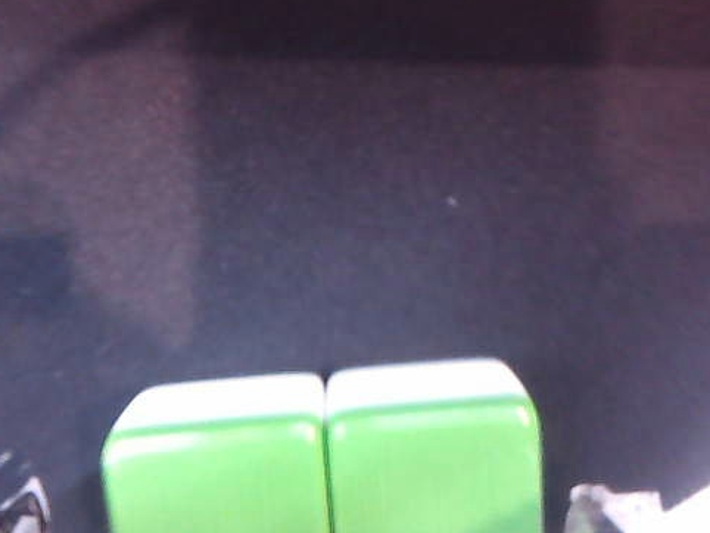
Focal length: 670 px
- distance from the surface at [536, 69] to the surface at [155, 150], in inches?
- 2.7 in.
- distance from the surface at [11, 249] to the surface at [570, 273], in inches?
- 3.9 in.
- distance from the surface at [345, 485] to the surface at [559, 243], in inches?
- 2.3 in.
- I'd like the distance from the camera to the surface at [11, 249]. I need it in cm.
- 11.8 cm.
